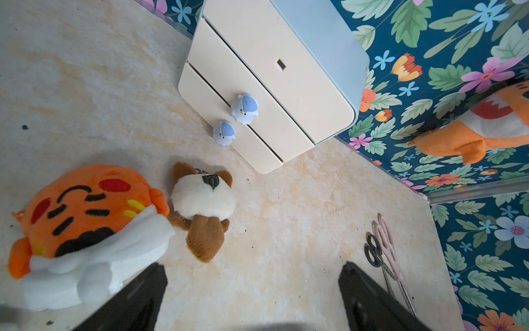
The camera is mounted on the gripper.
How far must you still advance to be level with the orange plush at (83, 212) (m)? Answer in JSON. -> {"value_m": 0.040}
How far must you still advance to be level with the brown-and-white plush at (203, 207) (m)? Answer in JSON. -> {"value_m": 0.097}
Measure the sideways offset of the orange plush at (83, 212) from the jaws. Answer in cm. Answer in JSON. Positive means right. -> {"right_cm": -12.2}
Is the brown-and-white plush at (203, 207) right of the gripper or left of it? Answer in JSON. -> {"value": "left"}
